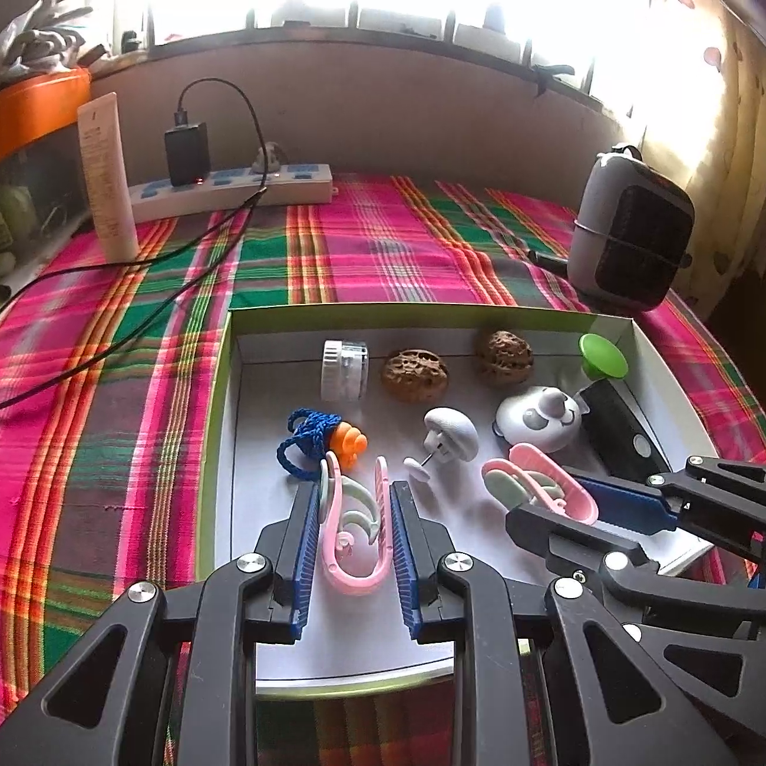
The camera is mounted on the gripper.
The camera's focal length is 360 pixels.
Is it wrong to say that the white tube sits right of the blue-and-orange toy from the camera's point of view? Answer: Yes.
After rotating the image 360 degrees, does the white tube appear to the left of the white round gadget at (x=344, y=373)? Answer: Yes.
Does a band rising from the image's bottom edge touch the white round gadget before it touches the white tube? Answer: Yes.
